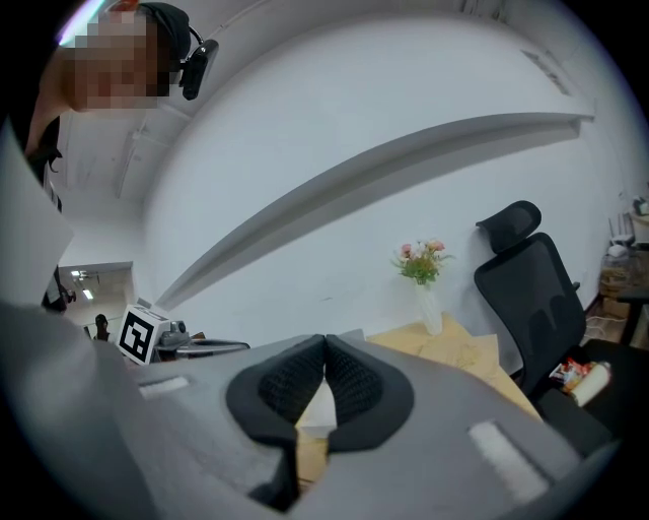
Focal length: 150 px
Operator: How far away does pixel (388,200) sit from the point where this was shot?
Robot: roughly 65.5 centimetres
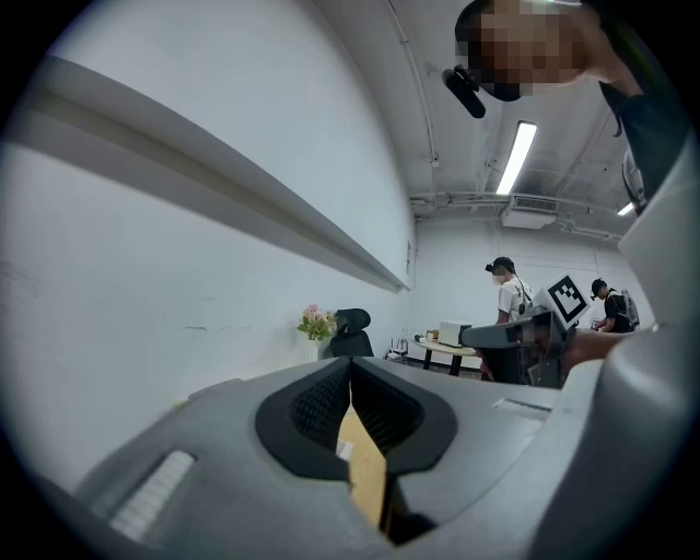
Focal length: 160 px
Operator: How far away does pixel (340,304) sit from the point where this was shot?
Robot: roughly 118.5 centimetres
